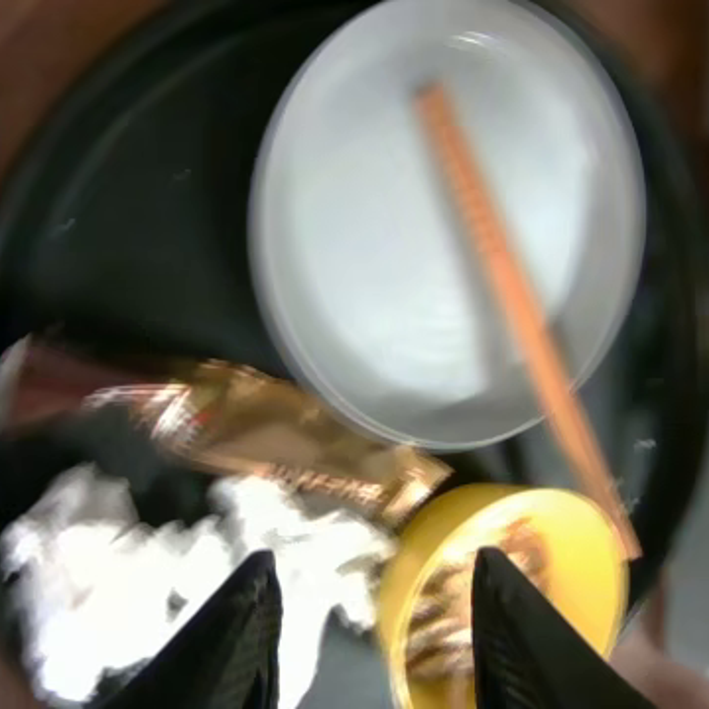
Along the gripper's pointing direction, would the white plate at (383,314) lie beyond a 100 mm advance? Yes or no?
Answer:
Yes.
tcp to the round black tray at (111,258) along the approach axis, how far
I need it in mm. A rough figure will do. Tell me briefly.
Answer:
About 147 mm, forward only.
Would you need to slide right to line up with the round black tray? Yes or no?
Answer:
No.
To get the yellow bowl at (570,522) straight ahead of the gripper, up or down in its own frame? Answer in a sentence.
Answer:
Go down.
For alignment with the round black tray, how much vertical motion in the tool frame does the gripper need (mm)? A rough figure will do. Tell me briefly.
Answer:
Looks like 4 mm up.
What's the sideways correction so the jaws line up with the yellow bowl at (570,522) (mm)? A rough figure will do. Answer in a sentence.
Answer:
It's 88 mm right.
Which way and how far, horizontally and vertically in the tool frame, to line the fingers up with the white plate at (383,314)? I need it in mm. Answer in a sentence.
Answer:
It's 1 mm right and 32 mm down.
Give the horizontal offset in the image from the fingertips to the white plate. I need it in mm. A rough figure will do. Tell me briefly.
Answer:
Estimate: 1 mm right.
